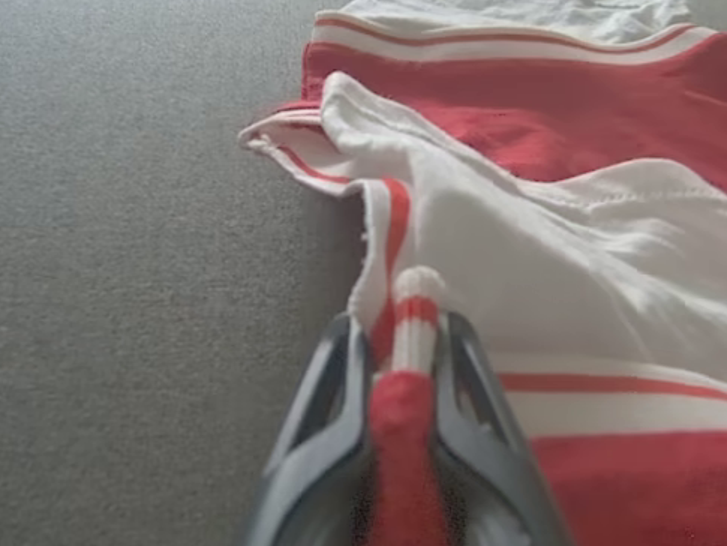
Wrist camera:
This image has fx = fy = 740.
what depth is the point at (38,302) at
A: 0.188 meters
B: 0.298 meters
A
Say the depth of the point at (293,57).
A: 0.279 meters
B: 0.512 meters
A
Give me the direct distance from the point at (293,57) to the point at (267,192).
A: 0.081 meters
B: 0.037 meters
A
